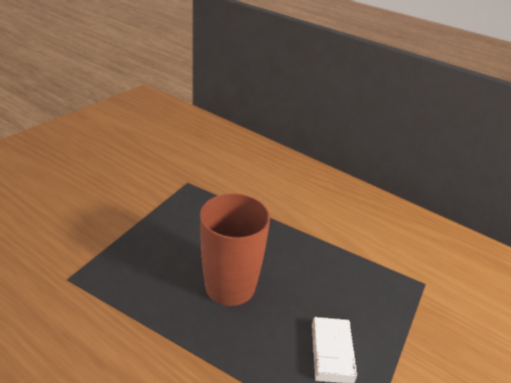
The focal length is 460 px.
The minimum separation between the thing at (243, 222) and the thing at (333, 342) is 8.1cm.
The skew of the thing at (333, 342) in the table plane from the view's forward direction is 1 deg.
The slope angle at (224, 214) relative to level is 88 deg.
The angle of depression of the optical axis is 37 deg.
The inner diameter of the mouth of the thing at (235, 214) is 7.5cm.
